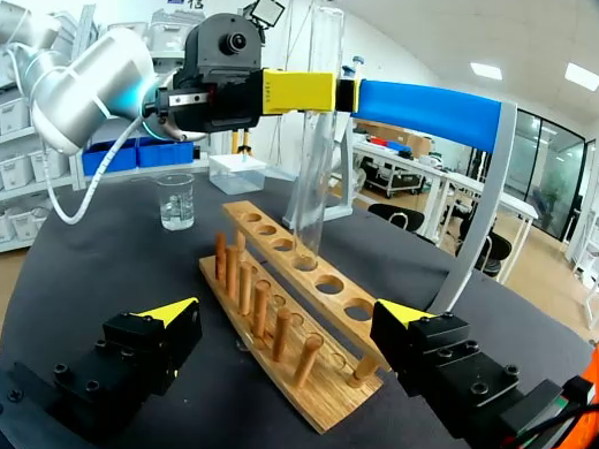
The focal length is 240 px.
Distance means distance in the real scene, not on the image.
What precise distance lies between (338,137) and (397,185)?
3.257m

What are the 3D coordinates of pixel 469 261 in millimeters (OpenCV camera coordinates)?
(182, 41, 212)

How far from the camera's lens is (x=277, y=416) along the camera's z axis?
0.144 meters

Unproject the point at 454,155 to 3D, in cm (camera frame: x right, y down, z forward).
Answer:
(370.3, -158.4, 476.1)

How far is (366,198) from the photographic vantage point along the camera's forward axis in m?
2.480

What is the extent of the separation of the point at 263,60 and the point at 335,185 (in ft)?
4.998

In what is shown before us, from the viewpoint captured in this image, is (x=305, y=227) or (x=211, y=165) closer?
(x=305, y=227)

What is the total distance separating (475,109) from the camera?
0.672 ft

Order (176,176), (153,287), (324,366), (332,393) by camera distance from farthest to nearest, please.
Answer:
(176,176), (153,287), (324,366), (332,393)

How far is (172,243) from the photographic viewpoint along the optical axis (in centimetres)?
33.2

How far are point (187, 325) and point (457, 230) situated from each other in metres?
3.291

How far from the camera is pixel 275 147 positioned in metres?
2.661

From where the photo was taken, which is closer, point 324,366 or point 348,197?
point 324,366

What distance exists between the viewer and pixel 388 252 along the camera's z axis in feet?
1.277

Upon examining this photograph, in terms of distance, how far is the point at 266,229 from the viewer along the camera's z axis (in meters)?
0.241

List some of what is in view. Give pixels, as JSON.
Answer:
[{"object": "beaker", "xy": [176, 200]}, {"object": "wooden rack", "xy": [295, 316]}]

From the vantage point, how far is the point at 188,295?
0.249m

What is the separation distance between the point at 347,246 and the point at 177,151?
5.026 ft
